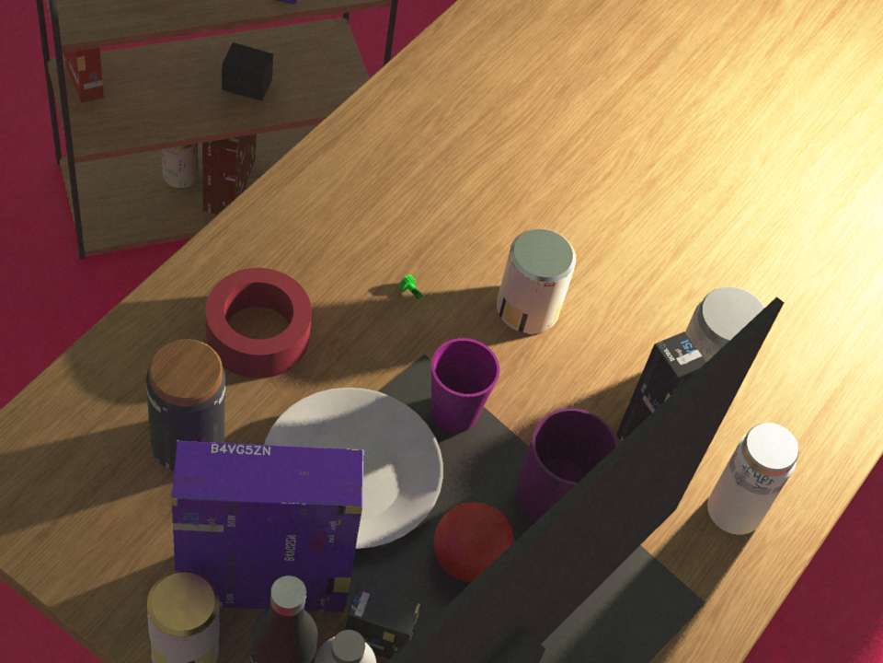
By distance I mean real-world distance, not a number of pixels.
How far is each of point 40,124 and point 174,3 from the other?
0.649m

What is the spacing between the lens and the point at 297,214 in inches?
73.91

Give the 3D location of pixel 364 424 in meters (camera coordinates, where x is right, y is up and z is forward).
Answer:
(-0.083, -0.101, 1.719)

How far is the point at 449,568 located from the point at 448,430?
186mm

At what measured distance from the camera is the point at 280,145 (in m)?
3.079

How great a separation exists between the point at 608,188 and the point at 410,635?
0.673m

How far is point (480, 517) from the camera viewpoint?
1.597 meters

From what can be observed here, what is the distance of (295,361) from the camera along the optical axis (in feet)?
5.753

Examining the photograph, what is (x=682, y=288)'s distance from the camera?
188.4 centimetres

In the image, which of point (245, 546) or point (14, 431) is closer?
point (245, 546)

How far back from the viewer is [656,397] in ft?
5.389

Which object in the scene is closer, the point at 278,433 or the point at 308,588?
the point at 308,588

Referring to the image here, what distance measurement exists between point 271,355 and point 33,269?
1.293m

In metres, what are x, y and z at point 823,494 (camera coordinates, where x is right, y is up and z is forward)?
(0.422, -0.180, 1.749)

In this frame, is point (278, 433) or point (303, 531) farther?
point (278, 433)

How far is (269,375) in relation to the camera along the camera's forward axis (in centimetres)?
174.3

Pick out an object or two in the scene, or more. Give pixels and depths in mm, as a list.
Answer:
- can (183, 619): 1451 mm
- bottle (284, 626): 1384 mm

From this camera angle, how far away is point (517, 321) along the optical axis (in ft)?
5.916
